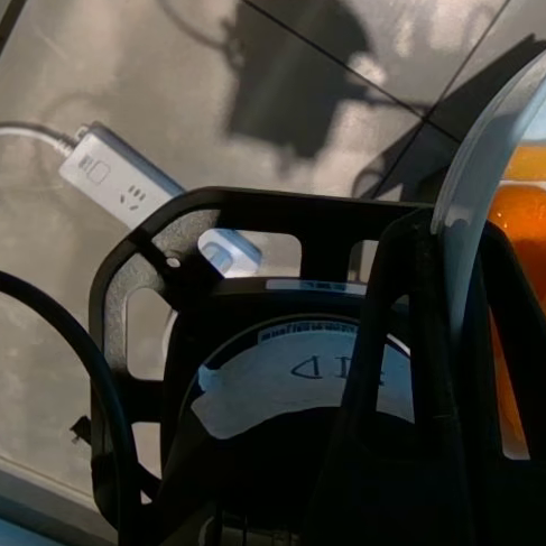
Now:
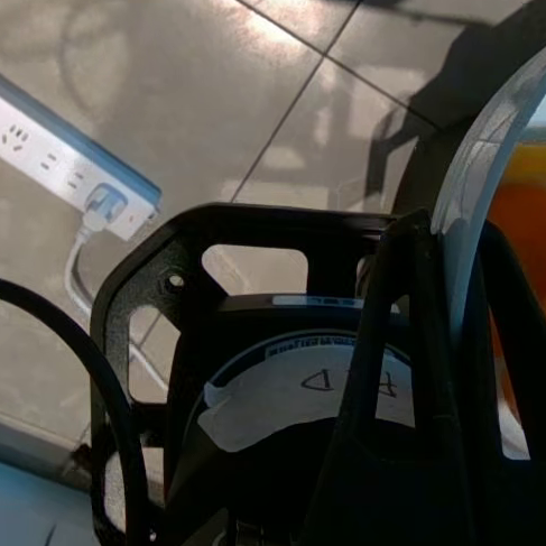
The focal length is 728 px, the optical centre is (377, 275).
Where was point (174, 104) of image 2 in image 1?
[281, 167]
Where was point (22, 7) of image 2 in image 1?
[149, 77]
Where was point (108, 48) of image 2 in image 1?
[224, 114]
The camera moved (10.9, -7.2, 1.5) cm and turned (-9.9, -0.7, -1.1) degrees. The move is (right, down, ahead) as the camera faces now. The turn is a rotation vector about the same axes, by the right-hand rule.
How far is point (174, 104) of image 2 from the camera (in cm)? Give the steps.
In image 1: (281, 167)
Lens distortion: small
With the camera's turn undone = (281, 167) rotated by (9.9, 0.7, 1.1) degrees = (290, 32)
Disparity in x = 290 - 174 = 116 px
Pixels from centre = 290 - 377 = -87 px
Depth = (focal length * move right - pixels from centre * move ahead) / disparity = (728 * 10.9 - (-87) * 1.5) / 116 = (7935.2 - (-130.5)) / 116 = 8065.7 / 116 = 69.5 cm
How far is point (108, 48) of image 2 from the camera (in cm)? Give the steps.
In image 1: (224, 114)
Lens distortion: small
With the camera's turn undone = (224, 114) rotated by (9.9, 0.7, 1.1) degrees = (230, -27)
Disparity in x = 230 - 108 = 122 px
Pixels from centre = 230 - 377 = -147 px
Depth = (focal length * move right - pixels from centre * move ahead) / disparity = (728 * 10.9 - (-147) * 1.5) / 122 = (7935.2 - (-220.5)) / 122 = 8155.7 / 122 = 66.8 cm
